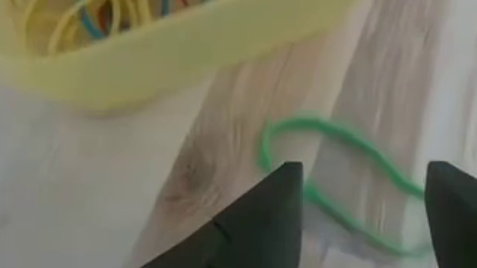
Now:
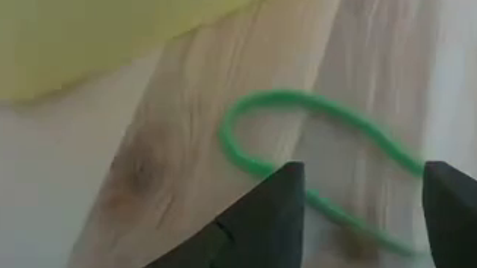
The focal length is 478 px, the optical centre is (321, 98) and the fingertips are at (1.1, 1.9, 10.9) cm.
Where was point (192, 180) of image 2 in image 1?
[234, 182]
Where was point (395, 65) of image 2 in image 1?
[397, 100]
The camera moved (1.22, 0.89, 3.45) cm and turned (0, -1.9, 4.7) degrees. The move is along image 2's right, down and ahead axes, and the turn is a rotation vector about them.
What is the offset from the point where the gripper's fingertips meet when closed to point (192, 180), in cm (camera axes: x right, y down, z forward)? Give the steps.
In image 1: (234, 182)
Lens distortion: small
With the camera's turn undone = (234, 182) rotated by (0, 1.9, -4.7) degrees = (257, 188)
Shift in x = 257 - 192 = 65 px
Pixels from centre = 257 - 321 = -64 px
Depth = (focal length × move right - pixels from centre × move ahead) / shift = (478 × 1.22 - (-64) × 3.45) / 65 = (583.16 - (-220.8)) / 65 = 803.96 / 65 = 12.4 cm
Right of the camera = (x - centre x) × depth / focal length = (192 - 321) × 12.4 / 478 = -3.3 cm
Down from the camera = (y - centre y) × depth / focal length = (180 - 98) × 12.4 / 478 = 2.1 cm
From the fingertips = (right, down, depth) - fingertips = (-3.3, 2.1, 12.4) - (1.1, 1.9, 10.9) = (-4.4, 0.2, 1.5) cm
Between the fingers? maybe
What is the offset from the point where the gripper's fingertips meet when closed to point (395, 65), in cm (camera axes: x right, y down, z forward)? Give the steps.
In image 1: (397, 100)
Lens distortion: small
With the camera's turn undone = (397, 100) rotated by (0, 1.9, -4.7) degrees = (413, 93)
Shift in y = 93 - 65 = 28 px
Pixels from centre = 93 - 98 = -5 px
Depth = (focal length × move down - pixels from centre × move ahead) / shift = (478 × 0.89 - (-5) × 3.45) / 28 = (425.42 - (-17.25)) / 28 = 442.67 / 28 = 15.8 cm
Right of the camera = (x - centre x) × depth / focal length = (395 - 321) × 15.8 / 478 = 2.4 cm
Down from the camera = (y - centre y) × depth / focal length = (65 - 98) × 15.8 / 478 = -1.1 cm
From the fingertips = (right, down, depth) - fingertips = (2.4, -1.1, 15.8) - (1.1, 1.9, 10.9) = (1.3, -3.0, 4.9) cm
Between the fingers? no
